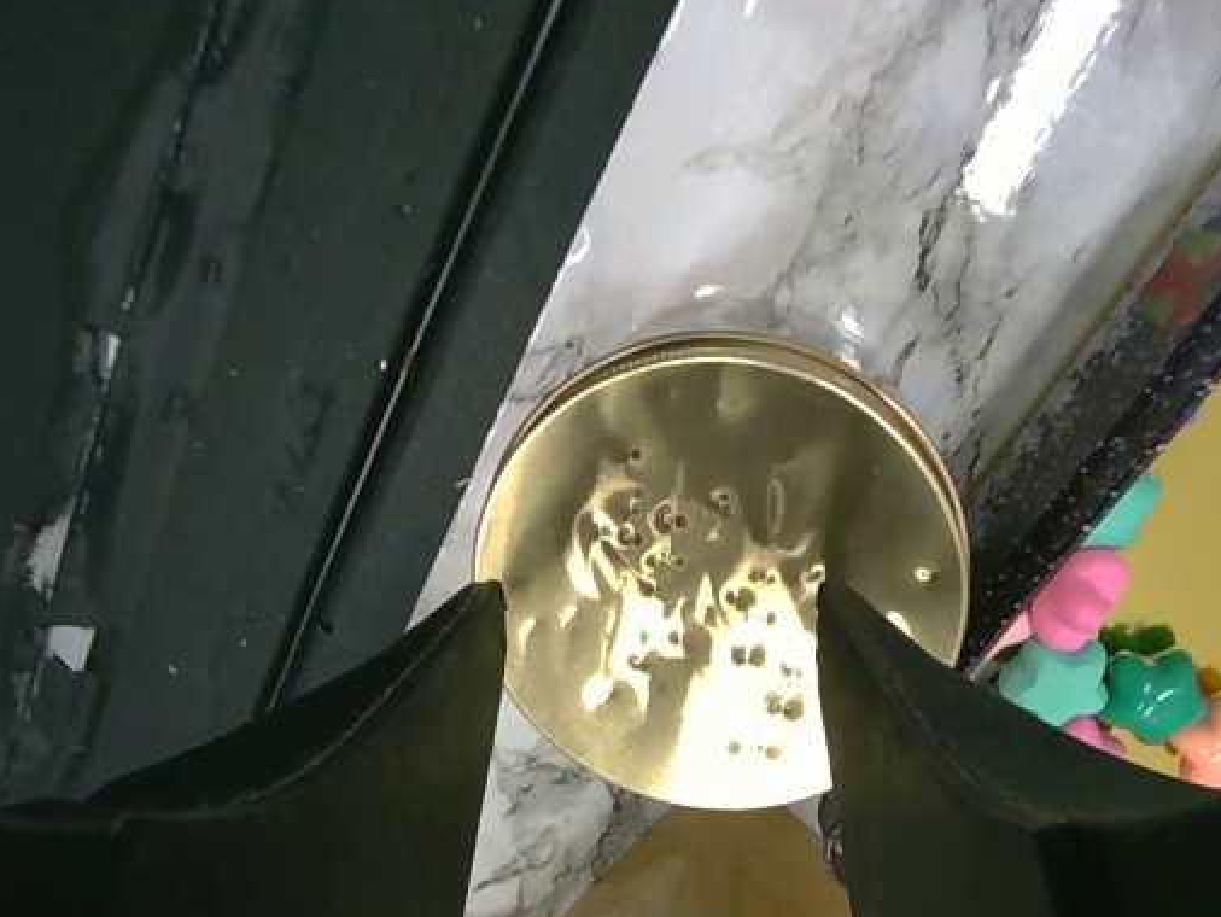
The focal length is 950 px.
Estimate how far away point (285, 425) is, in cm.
22.9
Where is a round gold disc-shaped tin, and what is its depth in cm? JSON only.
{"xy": [676, 500], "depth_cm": 15.1}
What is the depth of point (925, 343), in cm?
20.6
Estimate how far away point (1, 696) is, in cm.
26.3
